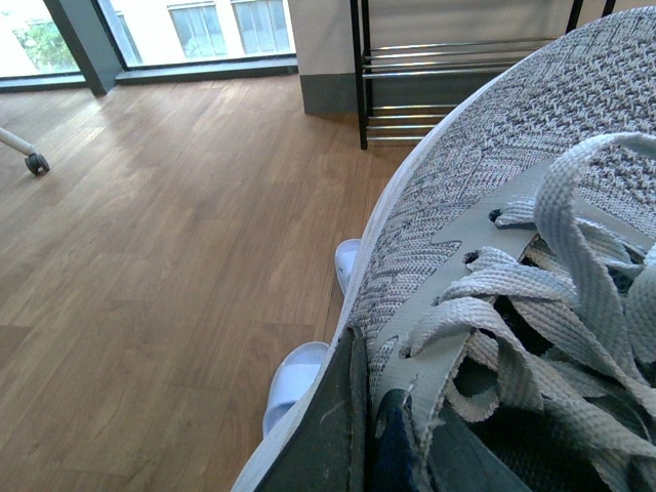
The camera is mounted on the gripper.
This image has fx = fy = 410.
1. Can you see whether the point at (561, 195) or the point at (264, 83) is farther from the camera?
The point at (264, 83).
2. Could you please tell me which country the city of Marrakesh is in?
Marrakesh is in Morocco.
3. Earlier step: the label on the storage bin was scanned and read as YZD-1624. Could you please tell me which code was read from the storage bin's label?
The code read from the storage bin's label was YZD-1624.
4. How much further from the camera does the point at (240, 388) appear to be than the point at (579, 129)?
504 millimeters.
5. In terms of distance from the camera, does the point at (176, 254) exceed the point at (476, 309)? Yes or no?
Yes.
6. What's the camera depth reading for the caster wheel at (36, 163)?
1197 millimeters.
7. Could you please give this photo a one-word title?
Footwear
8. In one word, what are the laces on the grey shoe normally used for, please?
Fastening
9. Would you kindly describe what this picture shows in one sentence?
A grey knitted shoe with pale laces is seen very close up, with white slippers on a wood-look floor and a dark-framed metal rack near the windows behind it.
